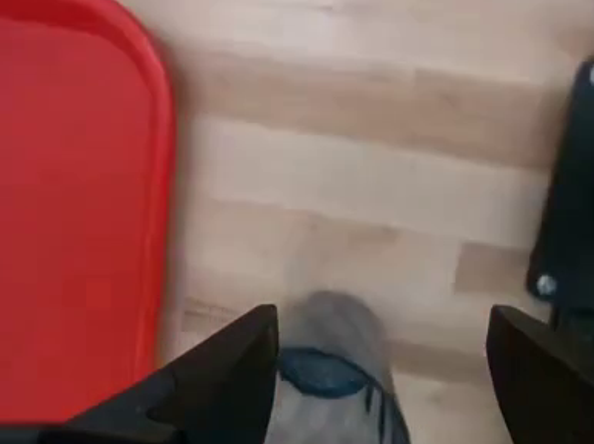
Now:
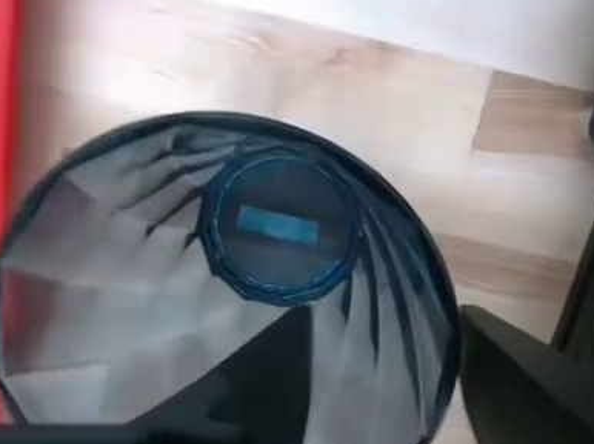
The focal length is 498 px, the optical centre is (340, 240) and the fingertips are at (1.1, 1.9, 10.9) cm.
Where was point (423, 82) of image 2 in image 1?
[418, 248]
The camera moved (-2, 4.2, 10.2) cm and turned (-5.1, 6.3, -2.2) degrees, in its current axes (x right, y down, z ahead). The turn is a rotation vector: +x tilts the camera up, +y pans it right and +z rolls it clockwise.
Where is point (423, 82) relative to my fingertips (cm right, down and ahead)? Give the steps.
Same point in image 1: (418, 248)
Lens distortion: small
With the camera's turn undone = (418, 248) rotated by (5.1, -6.3, 2.2) degrees = (363, 206)
Parallax in y = 206 - 82 = 124 px
Pixels from centre = 206 - 240 = -34 px
Depth = (focal length * move down - pixels from centre * move ahead) / parallax = (498 * 4.2 - (-34) * 10.2) / 124 = (2091.6 - (-346.8)) / 124 = 2438.4 / 124 = 19.7 cm
Right of the camera = (x - centre x) * depth / focal length = (423 - 340) * 19.7 / 498 = 3.3 cm
Down from the camera = (y - centre y) * depth / focal length = (82 - 240) * 19.7 / 498 = -6.3 cm
Offset = (right, down, depth) - fingertips = (3.3, -6.3, 19.7) - (1.1, 1.9, 10.9) = (2.2, -8.2, 8.8) cm
Between the fingers? no
